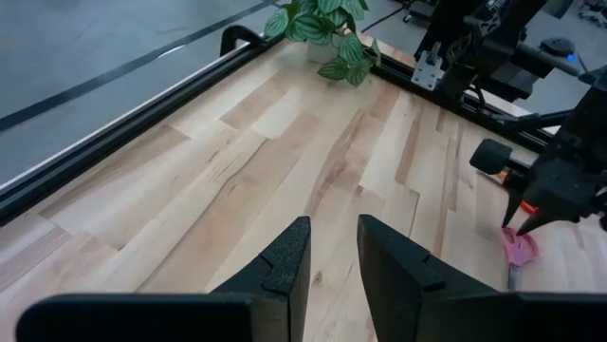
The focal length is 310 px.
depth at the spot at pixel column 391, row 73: 0.641 m
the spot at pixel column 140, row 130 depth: 0.380 m
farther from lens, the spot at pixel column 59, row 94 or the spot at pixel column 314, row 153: the spot at pixel column 59, row 94
